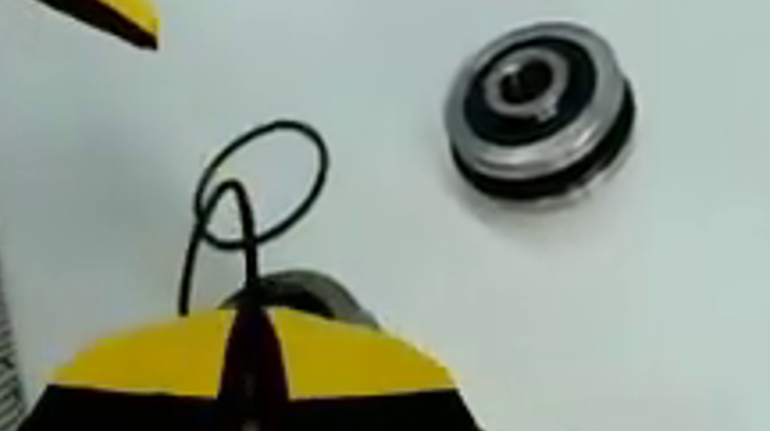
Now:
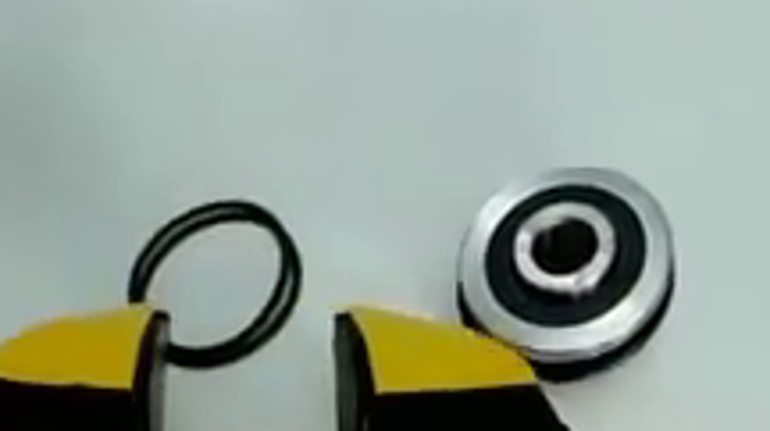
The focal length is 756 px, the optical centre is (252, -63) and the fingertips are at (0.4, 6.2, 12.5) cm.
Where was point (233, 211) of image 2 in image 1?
[276, 126]
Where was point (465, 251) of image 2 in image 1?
[448, 100]
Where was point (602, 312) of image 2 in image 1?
[562, 127]
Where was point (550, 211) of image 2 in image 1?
[516, 56]
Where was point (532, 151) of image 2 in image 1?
[514, 31]
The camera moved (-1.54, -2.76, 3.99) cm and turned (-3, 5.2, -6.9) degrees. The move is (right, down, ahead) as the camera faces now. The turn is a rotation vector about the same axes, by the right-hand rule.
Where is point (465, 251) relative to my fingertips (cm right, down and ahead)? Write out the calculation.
In image 1: (448, 100)
Lens distortion: too large to triangulate
Estimated depth ≈ 13.5 cm
Right of the camera ≈ 4.2 cm
Down from the camera ≈ 6.2 cm
From the fingertips = (right, down, depth) − fingertips = (4.2, 6.2, 13.5) − (0.4, 6.2, 12.5) = (3.8, 0.0, 1.0) cm
Between the fingers? maybe
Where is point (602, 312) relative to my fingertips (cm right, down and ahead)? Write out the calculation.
In image 1: (562, 127)
Lens distortion: too large to triangulate
Estimated depth ≈ 11.2 cm
Right of the camera ≈ 6.2 cm
Down from the camera ≈ 6.7 cm
From the fingertips = (right, down, depth) − fingertips = (6.2, 6.7, 11.2) − (0.4, 6.2, 12.5) = (5.8, 0.5, -1.3) cm
Between the fingers? no
